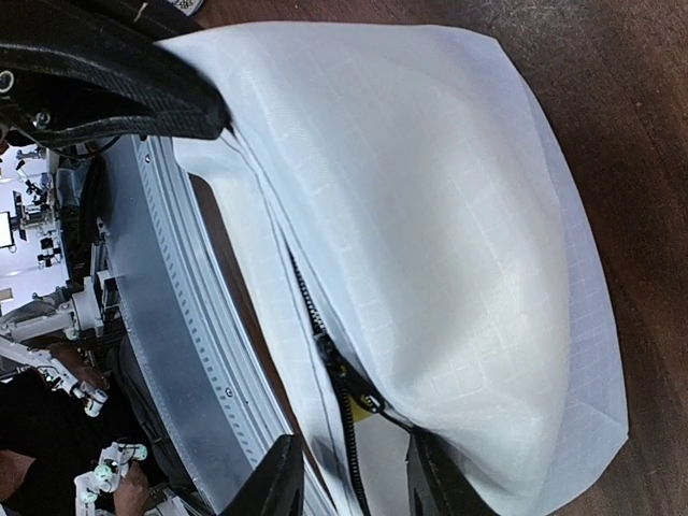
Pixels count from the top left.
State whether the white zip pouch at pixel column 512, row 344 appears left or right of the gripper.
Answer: Right.
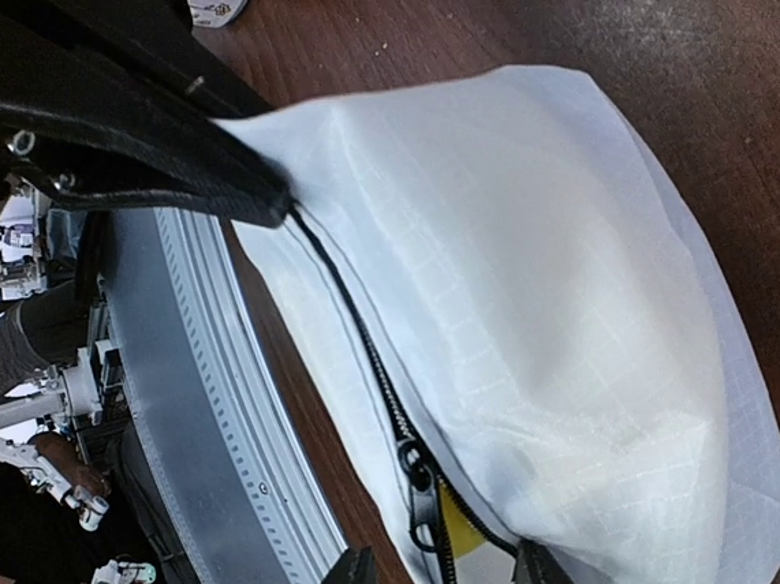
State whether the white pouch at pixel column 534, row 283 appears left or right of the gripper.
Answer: Right.
